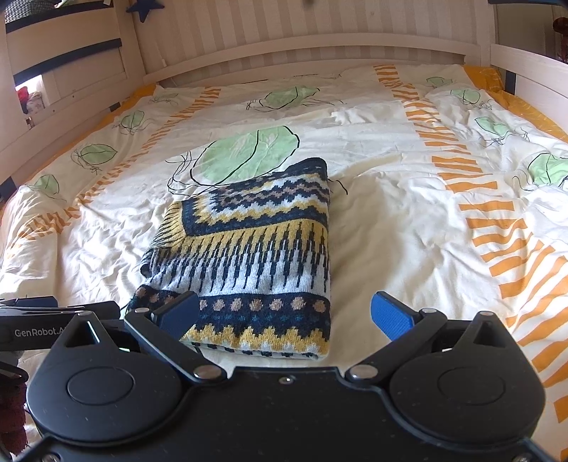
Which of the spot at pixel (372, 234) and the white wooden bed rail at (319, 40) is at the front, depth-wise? The spot at pixel (372, 234).
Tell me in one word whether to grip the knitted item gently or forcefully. Gently
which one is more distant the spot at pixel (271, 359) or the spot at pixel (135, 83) The spot at pixel (135, 83).
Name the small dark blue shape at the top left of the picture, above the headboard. It is a dark blue star-shaped decoration.
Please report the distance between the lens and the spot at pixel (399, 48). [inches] 37.6 inches.
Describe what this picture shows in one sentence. A black gripper with blue pads is held over a bed with a leaf-patterned cream sheet, on which lies a folded knitted item in navy, yellow and pale grey.
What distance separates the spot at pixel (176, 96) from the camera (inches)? 41.3 inches.
